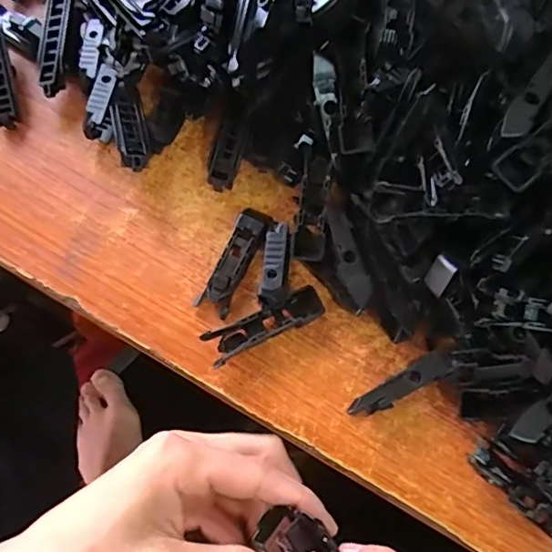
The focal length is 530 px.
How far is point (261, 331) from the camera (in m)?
0.293
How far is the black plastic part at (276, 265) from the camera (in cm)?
30.6
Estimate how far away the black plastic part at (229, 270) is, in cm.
31.2
